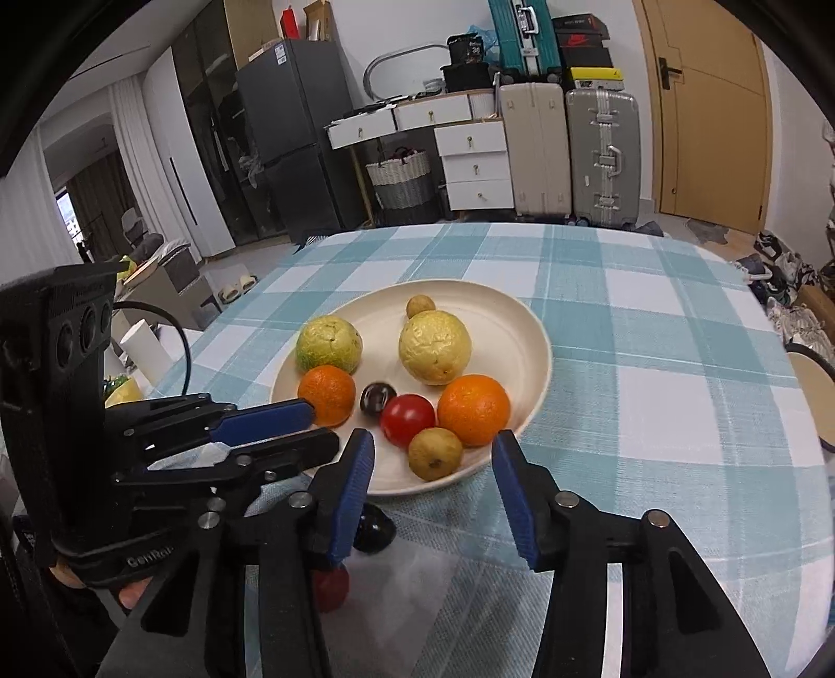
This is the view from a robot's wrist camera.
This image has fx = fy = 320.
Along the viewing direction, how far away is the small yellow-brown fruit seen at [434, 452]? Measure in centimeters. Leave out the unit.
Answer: 15.0
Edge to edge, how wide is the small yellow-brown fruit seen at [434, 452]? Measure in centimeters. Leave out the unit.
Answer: 2.8
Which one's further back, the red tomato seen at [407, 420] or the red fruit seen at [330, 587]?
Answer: red tomato
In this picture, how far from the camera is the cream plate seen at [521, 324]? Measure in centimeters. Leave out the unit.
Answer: 22.4
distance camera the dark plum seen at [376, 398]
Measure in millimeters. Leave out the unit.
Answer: 194
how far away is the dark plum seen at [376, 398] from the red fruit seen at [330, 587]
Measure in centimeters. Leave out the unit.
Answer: 11.4
